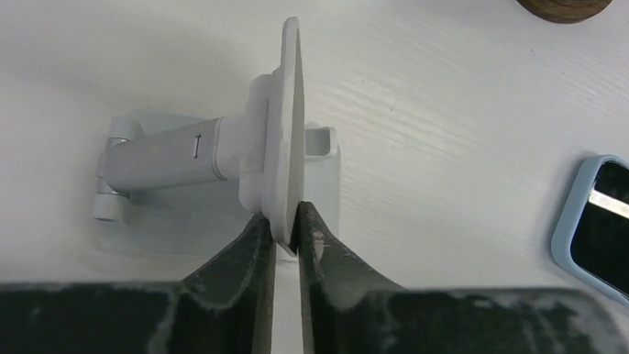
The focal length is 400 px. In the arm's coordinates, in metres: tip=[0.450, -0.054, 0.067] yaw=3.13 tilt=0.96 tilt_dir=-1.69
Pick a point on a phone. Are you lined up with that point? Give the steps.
Phone: pixel (613, 233)
Going straight down, the gripper lands at: (272, 205)
Offset right in the image ~ 0.204 m
Offset up in the image ~ -0.021 m
Image right, in the arm's axes = (cos(yaw), sin(yaw)) = (cos(3.13), sin(3.13)) = (-1.000, 0.012)
Image up, in the arm's axes = (-sin(yaw), cos(yaw)) = (-0.012, -1.000)
Move = offset right * image right + offset up * image up = 0.204 * (-1.000, 0.012) + (-0.021) * (-0.012, -1.000) = (-0.204, 0.023) m
Goal = tip + move = (0.450, -0.054) + (-0.204, 0.023) = (0.246, -0.031) m
Distance to move = sqrt((-0.204)**2 + 0.023**2) = 0.205 m
Lined up (within 0.02 m)? 0.205 >= 0.02, so no
